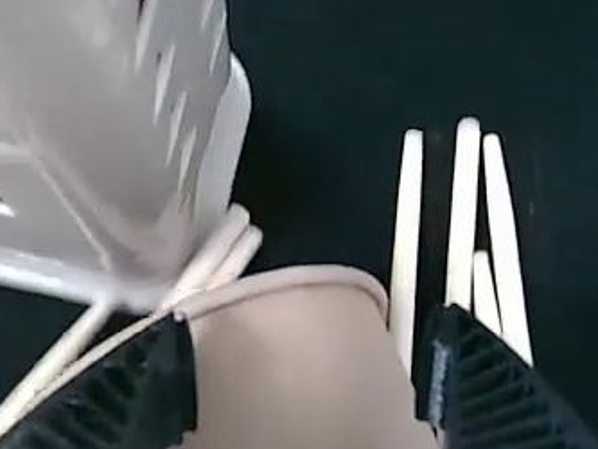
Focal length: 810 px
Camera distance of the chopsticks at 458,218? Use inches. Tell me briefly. 8 inches from the camera.
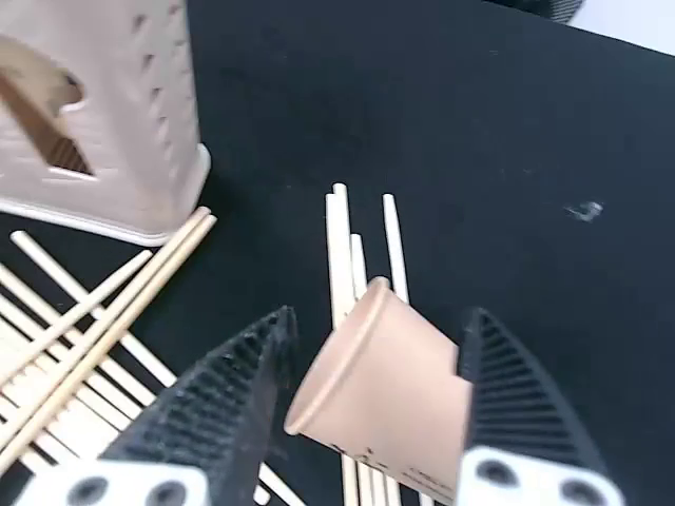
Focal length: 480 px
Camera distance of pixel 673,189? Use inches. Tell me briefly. 12 inches from the camera.
